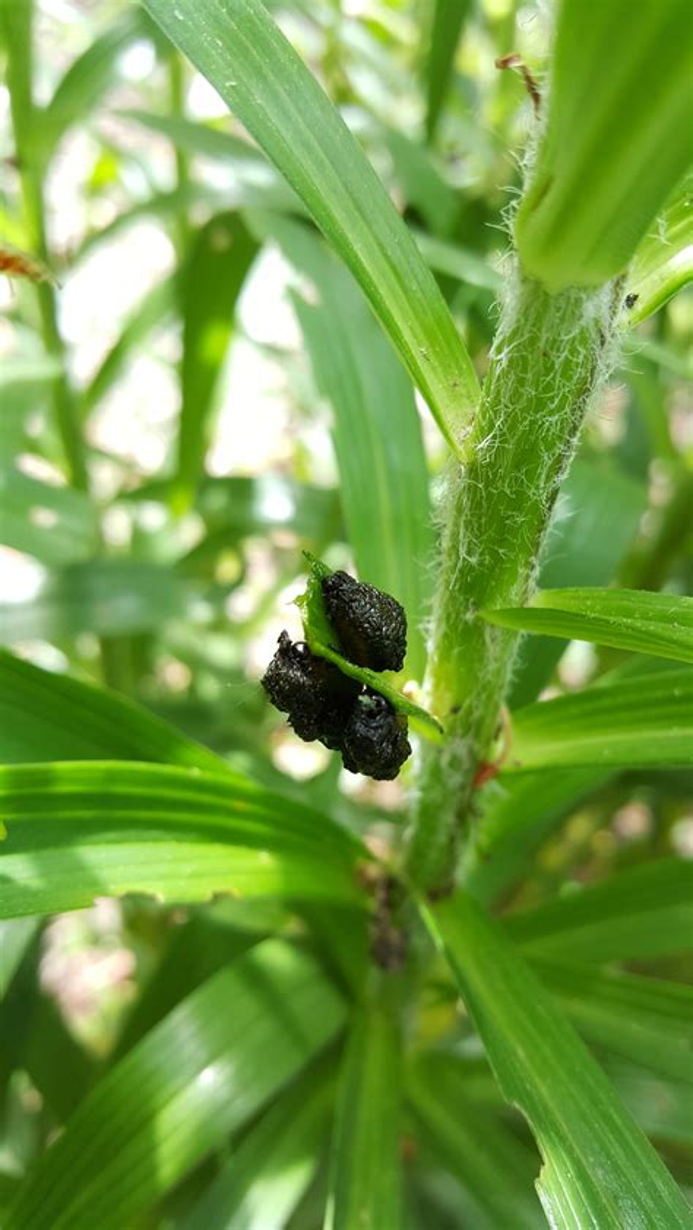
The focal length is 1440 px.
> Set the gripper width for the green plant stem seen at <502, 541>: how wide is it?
0.7 centimeters
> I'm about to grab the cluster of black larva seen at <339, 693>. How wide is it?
1.0 centimeters
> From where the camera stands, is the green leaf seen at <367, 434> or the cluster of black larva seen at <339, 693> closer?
the cluster of black larva
